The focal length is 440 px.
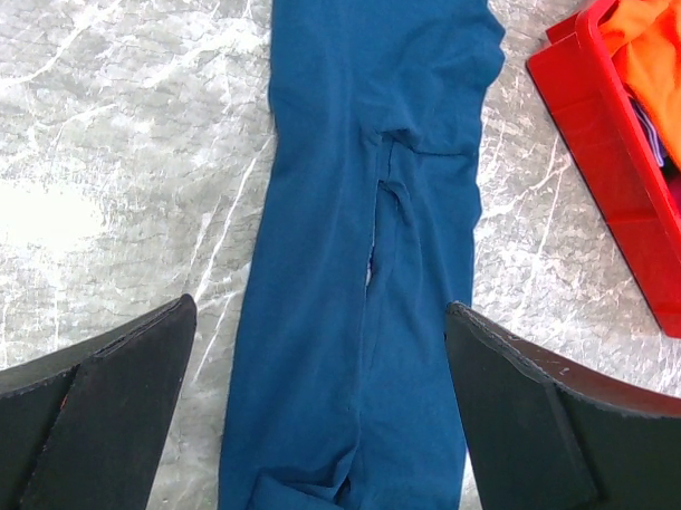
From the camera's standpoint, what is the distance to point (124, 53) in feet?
0.84

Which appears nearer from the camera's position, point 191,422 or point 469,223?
point 191,422

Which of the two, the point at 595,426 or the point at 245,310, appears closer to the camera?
the point at 595,426

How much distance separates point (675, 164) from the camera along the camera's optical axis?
0.43 meters

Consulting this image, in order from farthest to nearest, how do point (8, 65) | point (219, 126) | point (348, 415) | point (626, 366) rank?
point (626, 366) > point (348, 415) > point (219, 126) > point (8, 65)

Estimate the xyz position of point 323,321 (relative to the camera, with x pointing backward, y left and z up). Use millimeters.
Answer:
(-301, 12, -46)

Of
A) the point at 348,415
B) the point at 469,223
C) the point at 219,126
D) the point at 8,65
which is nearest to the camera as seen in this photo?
the point at 8,65

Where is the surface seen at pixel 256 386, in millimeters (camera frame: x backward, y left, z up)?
(-276, 54, -84)

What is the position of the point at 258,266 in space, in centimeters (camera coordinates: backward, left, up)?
(-28.4, 5.3, -0.7)

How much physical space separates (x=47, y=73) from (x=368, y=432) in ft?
1.00

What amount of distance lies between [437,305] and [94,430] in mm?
299

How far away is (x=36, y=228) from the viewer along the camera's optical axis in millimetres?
231

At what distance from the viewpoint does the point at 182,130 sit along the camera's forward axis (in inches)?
10.72

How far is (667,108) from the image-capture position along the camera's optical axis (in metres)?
0.42

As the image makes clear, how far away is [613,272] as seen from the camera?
51.2 centimetres

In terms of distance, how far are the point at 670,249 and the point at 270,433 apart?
452 mm

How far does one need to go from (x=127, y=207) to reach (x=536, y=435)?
24.5 centimetres

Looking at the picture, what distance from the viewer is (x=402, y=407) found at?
339 millimetres

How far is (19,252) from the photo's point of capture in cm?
22.7

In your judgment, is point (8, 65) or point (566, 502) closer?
point (566, 502)

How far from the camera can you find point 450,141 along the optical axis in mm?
368

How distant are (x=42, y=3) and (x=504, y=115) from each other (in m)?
0.37
